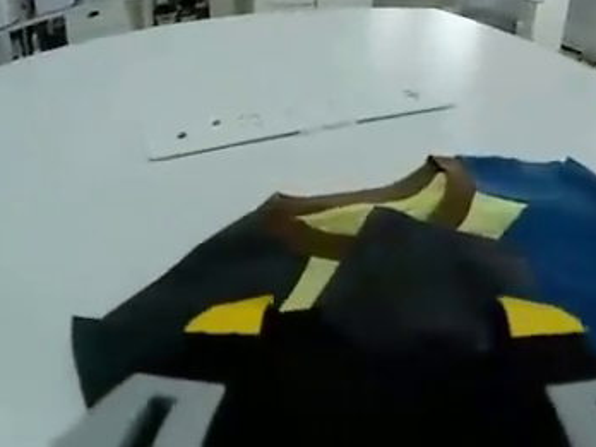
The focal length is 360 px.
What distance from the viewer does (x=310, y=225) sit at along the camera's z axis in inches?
7.89

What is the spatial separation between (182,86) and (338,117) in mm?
203

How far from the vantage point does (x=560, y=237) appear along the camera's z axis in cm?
17.4

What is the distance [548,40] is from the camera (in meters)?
3.043

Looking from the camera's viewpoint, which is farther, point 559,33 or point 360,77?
point 559,33

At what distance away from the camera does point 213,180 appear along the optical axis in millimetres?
249

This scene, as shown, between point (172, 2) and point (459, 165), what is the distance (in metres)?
4.868

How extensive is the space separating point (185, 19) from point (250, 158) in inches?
184.86

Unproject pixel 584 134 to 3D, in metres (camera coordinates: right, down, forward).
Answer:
(0.290, -0.081, 0.276)

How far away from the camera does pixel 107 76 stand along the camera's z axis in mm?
453

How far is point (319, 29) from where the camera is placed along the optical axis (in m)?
0.592

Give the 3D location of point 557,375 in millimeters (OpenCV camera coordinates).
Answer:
(54, 38, 61)

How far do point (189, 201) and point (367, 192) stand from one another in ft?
0.380

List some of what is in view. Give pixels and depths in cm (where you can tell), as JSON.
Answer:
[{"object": "long white strip", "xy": [300, 119], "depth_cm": 31.2}, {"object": "garment", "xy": [574, 256], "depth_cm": 16.2}, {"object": "white table", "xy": [9, 214]}, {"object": "brown collar", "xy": [456, 197], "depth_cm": 21.1}]

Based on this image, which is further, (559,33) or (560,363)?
(559,33)

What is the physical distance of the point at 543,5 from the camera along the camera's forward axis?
2728mm

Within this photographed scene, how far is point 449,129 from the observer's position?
29.1 cm

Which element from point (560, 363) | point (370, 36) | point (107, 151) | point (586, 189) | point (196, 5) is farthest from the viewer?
point (196, 5)
